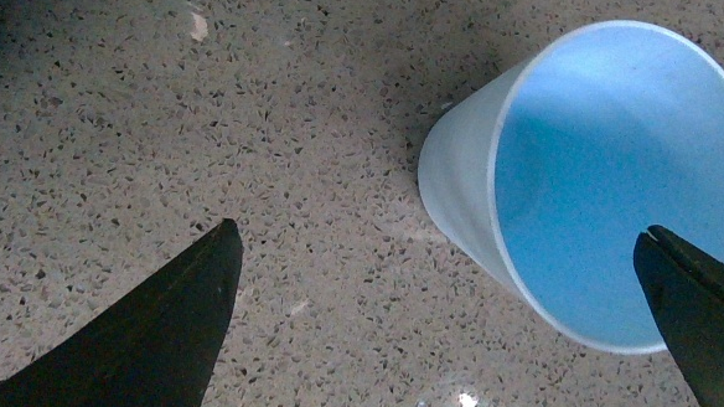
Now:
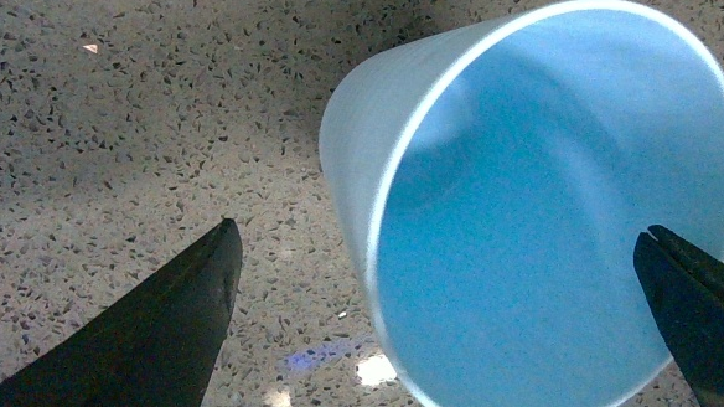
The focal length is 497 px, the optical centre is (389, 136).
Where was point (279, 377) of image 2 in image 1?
out of view
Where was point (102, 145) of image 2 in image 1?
[506, 347]
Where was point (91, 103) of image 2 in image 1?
[505, 313]
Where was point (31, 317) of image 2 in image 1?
out of view
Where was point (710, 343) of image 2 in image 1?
on the gripper
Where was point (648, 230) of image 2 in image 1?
on the gripper
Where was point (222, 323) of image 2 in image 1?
on the gripper
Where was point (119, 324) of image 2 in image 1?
on the gripper
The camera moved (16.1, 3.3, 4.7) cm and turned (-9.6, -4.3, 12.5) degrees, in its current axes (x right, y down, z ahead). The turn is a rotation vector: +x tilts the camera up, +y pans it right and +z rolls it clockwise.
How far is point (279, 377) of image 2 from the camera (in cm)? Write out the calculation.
Match in image 1: out of view, so can't triangulate
Depth ~ 16.2 cm
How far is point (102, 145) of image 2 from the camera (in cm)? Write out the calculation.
Match in image 1: (506, 347)
Lens distortion: small
Without the rotation = (506, 347) rotated by (9.6, 4.3, -12.5) degrees = (572, 226)
Parallax in x = 572 - 102 = 470 px
Pixels from centre = 572 - 389 = 183 px
Depth = (focal length * move right - pixels from centre * move ahead) / parallax = (497 * 16.1 - 183 * 4.7) / 470 = (8001.7 - 860.1) / 470 = 7141.6 / 470 = 15.2 cm
